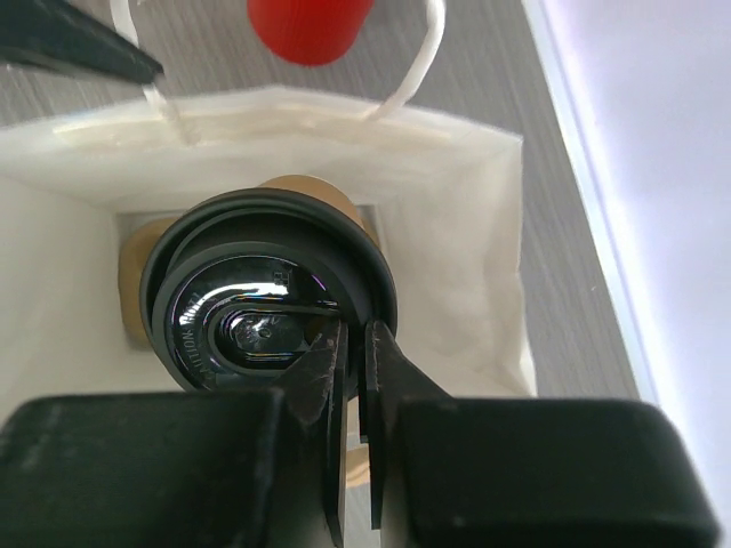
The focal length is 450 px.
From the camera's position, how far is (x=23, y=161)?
0.17 m

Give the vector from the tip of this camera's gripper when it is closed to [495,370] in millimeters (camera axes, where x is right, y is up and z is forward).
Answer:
(66, -30, 71)

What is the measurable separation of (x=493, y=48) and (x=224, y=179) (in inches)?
13.69

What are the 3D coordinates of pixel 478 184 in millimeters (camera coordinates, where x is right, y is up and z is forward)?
(55, 45, 223)

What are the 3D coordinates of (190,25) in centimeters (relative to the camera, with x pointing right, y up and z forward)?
(-15.6, 21.8, 38.9)

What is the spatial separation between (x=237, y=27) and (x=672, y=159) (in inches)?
17.23

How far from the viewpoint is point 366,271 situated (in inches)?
5.69

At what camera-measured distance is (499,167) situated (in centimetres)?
19.7

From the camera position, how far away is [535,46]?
0.49 m

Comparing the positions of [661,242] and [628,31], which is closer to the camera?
[628,31]

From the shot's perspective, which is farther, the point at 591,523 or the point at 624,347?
the point at 624,347

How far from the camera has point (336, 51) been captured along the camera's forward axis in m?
0.41

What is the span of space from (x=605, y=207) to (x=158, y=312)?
0.54 m

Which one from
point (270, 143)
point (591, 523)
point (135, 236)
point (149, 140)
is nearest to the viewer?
point (591, 523)

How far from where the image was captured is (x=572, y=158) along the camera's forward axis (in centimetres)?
51.2

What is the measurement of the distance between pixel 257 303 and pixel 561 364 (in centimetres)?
47.3

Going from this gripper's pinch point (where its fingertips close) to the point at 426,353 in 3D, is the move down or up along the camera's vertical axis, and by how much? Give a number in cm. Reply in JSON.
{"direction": "down", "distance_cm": 3.7}

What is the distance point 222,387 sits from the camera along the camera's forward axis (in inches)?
6.03

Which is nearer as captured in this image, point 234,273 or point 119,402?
point 119,402

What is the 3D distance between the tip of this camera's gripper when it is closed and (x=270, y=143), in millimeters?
113

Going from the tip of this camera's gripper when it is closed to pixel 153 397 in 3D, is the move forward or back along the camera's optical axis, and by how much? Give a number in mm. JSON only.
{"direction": "back", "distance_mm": 115}

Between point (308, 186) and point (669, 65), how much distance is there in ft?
1.35

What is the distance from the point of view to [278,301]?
140 mm

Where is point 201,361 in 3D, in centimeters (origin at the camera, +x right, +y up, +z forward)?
(-5.5, -2.9, 14.9)

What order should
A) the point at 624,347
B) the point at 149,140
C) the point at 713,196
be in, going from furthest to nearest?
the point at 624,347 → the point at 713,196 → the point at 149,140

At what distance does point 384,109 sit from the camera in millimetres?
176

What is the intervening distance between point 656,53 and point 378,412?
492 mm
